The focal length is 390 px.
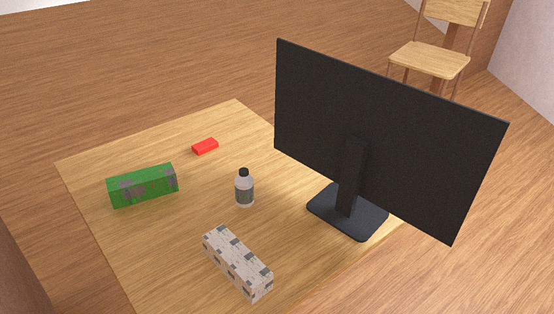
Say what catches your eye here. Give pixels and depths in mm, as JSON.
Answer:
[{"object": "monitor", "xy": [380, 145], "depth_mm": 1012}, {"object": "block", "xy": [204, 146], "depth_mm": 1426}, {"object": "box", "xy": [238, 263], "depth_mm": 978}]

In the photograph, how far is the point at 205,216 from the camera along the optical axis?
3.897 ft

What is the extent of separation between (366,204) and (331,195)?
114mm

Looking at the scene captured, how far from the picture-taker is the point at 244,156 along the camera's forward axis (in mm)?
1423

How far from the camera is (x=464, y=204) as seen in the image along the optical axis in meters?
0.923

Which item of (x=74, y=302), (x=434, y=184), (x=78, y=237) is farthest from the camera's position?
(x=78, y=237)

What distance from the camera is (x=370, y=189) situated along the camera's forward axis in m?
1.106

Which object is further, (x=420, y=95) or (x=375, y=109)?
(x=375, y=109)

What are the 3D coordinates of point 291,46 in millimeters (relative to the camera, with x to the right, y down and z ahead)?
(40, -301, 1062)

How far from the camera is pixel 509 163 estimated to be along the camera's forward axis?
2.493m

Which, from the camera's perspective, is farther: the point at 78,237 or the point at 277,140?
the point at 78,237

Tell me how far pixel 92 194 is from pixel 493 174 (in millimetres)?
2247

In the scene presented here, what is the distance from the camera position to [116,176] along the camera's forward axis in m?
1.205

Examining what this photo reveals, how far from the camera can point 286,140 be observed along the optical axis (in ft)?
4.134

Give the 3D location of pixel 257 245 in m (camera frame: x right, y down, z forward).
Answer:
(-0.056, 0.251, 1.107)

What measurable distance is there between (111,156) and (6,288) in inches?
23.33

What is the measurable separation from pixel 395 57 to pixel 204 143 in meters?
1.698

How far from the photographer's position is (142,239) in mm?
1115
